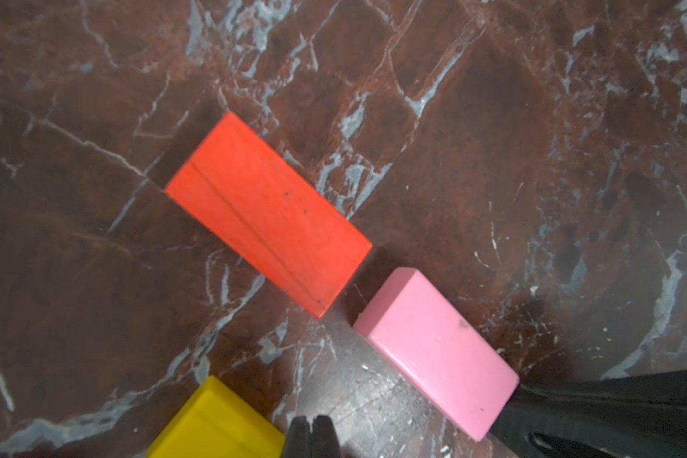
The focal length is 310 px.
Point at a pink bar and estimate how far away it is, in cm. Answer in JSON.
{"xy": [437, 352], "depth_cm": 11.0}
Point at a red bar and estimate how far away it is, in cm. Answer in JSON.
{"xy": [269, 212], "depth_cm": 9.5}
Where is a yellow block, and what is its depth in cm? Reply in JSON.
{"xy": [213, 454], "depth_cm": 9.4}
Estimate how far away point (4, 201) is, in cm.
9.1
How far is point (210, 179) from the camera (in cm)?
9.1
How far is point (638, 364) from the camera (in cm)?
15.5
